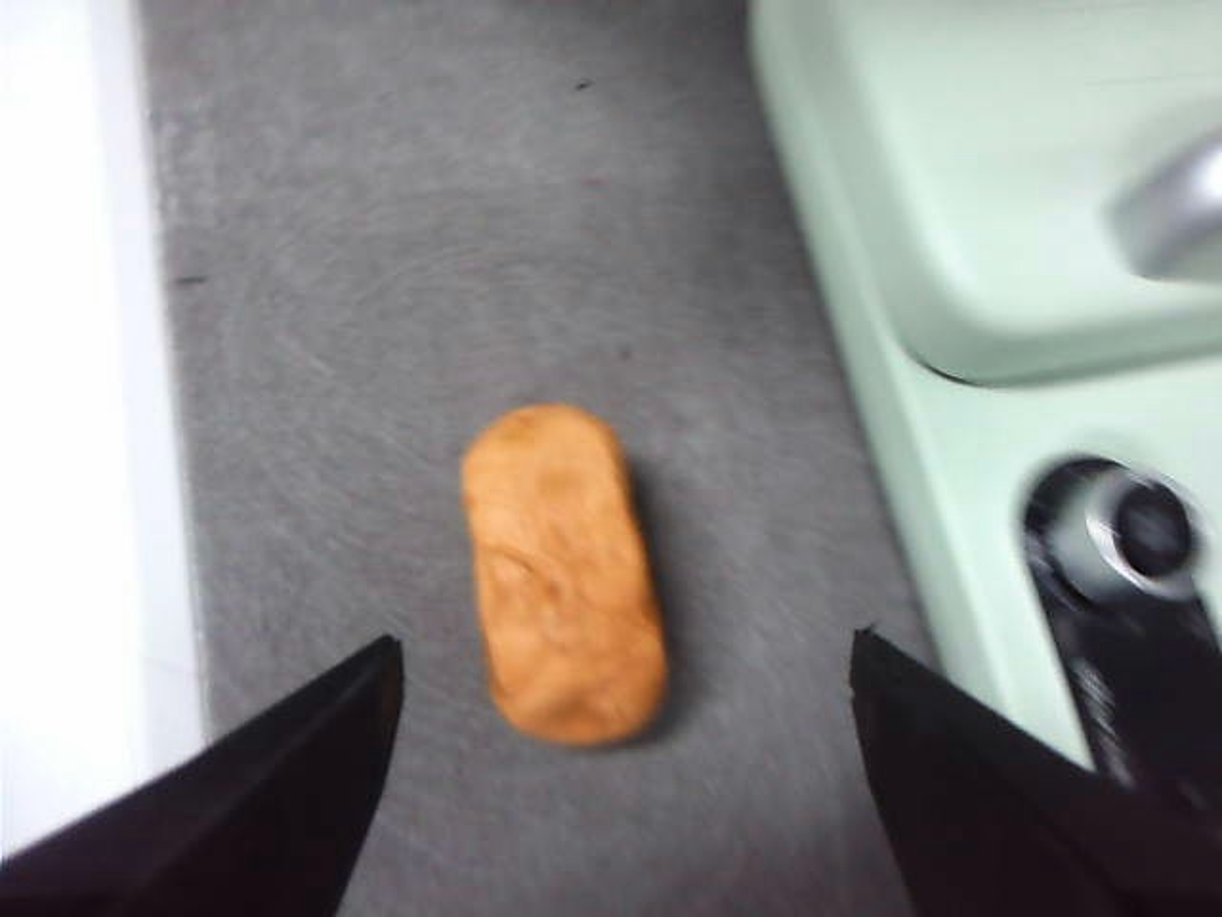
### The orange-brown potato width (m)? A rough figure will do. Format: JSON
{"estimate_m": 0.05}

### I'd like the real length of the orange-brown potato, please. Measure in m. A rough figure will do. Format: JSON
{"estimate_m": 0.10}

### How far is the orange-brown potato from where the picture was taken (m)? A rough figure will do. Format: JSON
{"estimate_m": 0.23}

